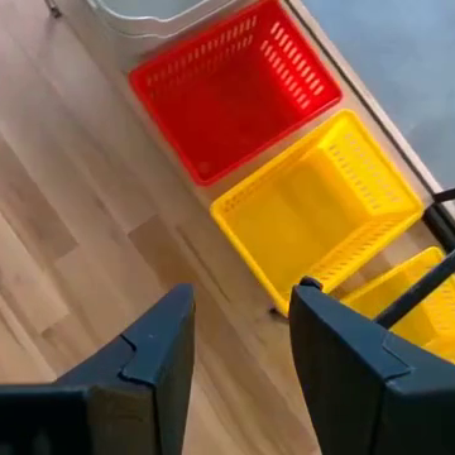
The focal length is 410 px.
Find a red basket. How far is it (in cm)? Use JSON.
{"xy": [236, 87], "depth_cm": 41.5}
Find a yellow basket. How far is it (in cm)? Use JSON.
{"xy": [312, 215], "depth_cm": 40.0}
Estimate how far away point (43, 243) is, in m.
0.401
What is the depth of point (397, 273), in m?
0.416
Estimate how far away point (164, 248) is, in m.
0.417
